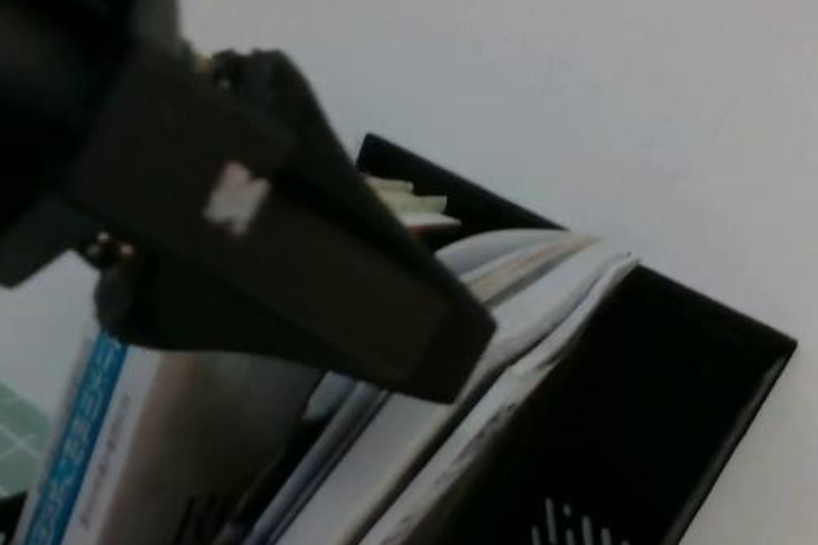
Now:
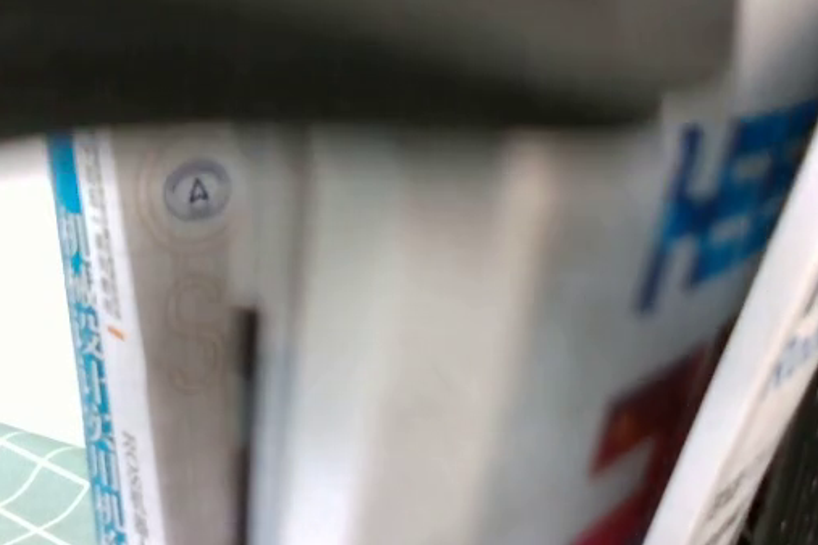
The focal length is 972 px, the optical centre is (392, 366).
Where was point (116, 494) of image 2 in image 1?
[94, 423]
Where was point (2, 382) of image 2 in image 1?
out of view
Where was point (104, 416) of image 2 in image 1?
[105, 379]
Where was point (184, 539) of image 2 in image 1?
[133, 460]
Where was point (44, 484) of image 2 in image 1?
out of view
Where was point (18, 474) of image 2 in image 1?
out of view
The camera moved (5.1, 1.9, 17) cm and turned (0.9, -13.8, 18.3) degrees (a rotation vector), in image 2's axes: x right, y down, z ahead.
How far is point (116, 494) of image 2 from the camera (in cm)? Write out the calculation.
Match in image 1: (94, 423)
Lens distortion: small
Corrected for the turn = (94, 423) rotated by (-0.9, 13.8, -18.3) degrees = (366, 487)
Shift in x = 366 - 116 = 250 px
Pixels from centre = 366 - 392 = -26 px
Depth = (focal length * move right - pixels from centre * move ahead) / shift = (972 * 5.1 - (-26) * 17) / 250 = (4957.2 - (-442)) / 250 = 5399.2 / 250 = 21.6 cm
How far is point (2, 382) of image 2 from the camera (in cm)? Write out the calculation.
Match in image 1: out of view, so can't triangulate
Depth ≈ 67.7 cm
